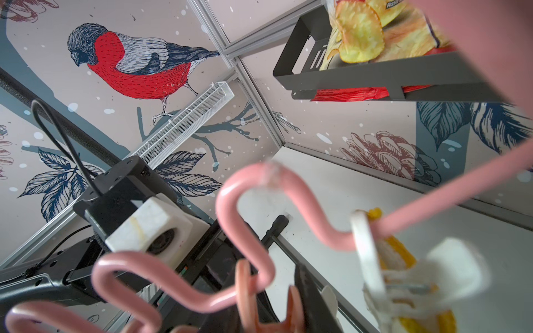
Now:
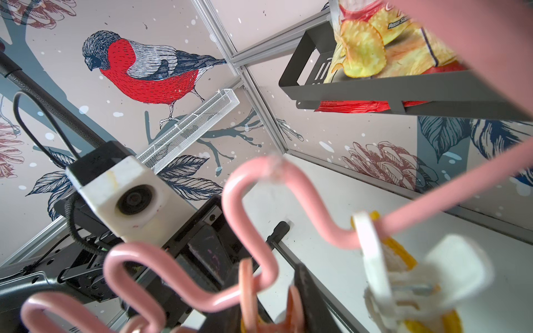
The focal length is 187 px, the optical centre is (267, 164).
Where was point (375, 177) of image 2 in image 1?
[373, 168]
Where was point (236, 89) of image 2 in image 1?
[231, 82]
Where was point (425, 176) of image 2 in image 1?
[424, 165]
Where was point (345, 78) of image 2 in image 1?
[342, 64]
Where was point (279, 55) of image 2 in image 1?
[273, 45]
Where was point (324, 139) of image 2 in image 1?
[322, 130]
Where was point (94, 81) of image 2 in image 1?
[82, 76]
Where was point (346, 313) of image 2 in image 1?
[346, 305]
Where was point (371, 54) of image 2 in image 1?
[368, 37]
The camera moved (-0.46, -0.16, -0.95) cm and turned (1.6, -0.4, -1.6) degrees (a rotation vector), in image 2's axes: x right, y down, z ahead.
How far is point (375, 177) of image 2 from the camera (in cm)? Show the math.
Same point in image 1: (373, 168)
Lens distortion: small
With the camera's turn undone = (373, 168) rotated by (-1.6, 0.4, 1.6) degrees = (375, 176)
Parallax in y = 176 − 177 = -1 px, too small to triangulate
Depth ≈ 58.1 cm
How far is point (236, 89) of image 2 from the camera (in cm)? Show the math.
Same point in image 1: (231, 82)
Lens distortion: small
With the camera's turn undone = (231, 82) rotated by (-1.6, 0.4, 1.6) degrees = (235, 87)
Parallax in y = 87 − 89 = -2 px, too small to triangulate
Depth ≈ 74.2 cm
